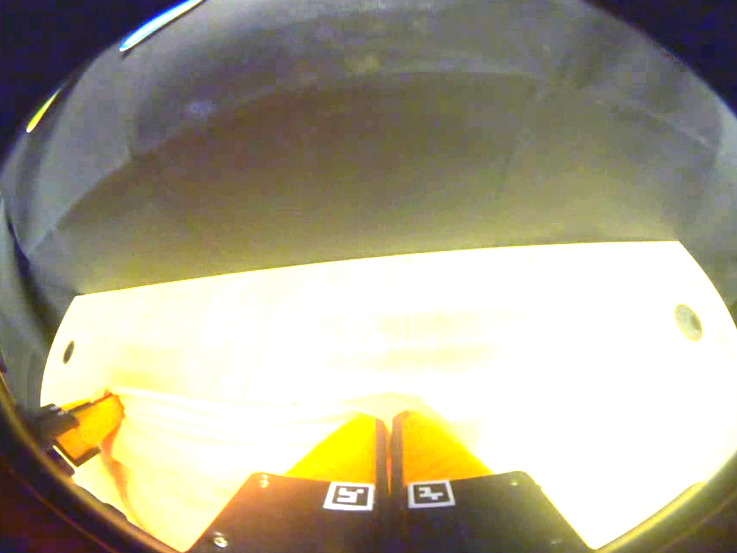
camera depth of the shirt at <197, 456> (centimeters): 16
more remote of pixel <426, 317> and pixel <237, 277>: pixel <237, 277>
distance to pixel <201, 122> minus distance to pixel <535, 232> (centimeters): -11
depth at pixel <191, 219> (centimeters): 24
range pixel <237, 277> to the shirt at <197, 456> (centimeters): 25
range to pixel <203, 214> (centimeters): 24
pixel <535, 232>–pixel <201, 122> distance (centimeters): 36
